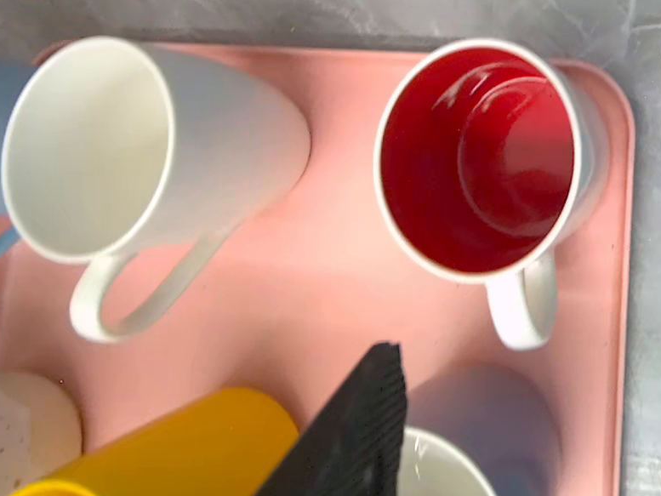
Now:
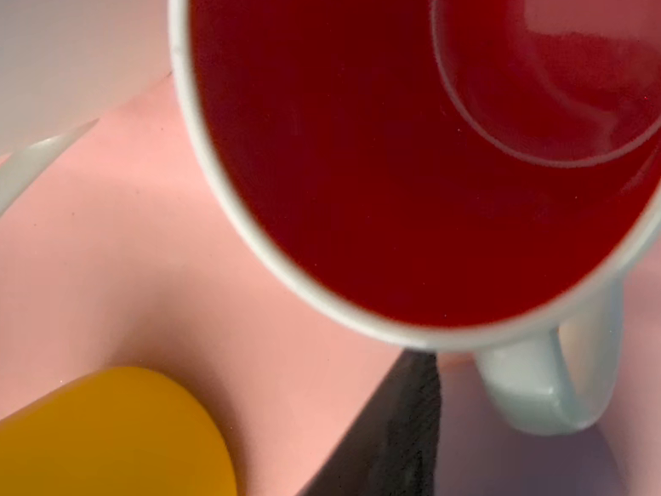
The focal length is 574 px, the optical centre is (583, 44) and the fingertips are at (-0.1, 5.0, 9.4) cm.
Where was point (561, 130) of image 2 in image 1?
[516, 216]
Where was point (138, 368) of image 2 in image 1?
[243, 388]
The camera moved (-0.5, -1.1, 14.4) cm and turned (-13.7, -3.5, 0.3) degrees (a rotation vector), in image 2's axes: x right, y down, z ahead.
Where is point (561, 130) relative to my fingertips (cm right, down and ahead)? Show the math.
Match in image 1: (516, 216)
Lens distortion: small, but non-square pixels can throw off triangulation
Depth by eye ≈ 15.2 cm
Right of the camera ≈ -0.6 cm
Down from the camera ≈ 2.1 cm
Offset = (right, down, depth) − fingertips = (-0.6, 2.1, 15.2) − (-0.1, 5.0, 9.4) = (-0.5, -2.9, 5.8) cm
If I closed now, would that point be between the fingertips? no
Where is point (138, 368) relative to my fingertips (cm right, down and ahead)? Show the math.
Match in image 1: (243, 388)
Lens distortion: small
Corrected for the turn = (243, 388) rotated by (13.7, 3.5, -0.3) degrees = (321, 216)
Disparity in x = 321 − 138 = 183 px
Pixels from centre = 321 − 583 = -262 px
Depth = (focal length × move right − pixels from centre × move ahead) / disparity = (574 × (-0.5) − (-262) × 14.4) / 183 = (-287 − (-3772.8)) / 183 = 3485.8 / 183 = 19.0 cm
Right of the camera ≈ -14.8 cm
Down from the camera ≈ 10.1 cm
Offset = (right, down, depth) − fingertips = (-14.8, 10.1, 19.0) − (-0.1, 5.0, 9.4) = (-14.7, 5.1, 9.6) cm
If I closed now, would that point be between the fingertips? no
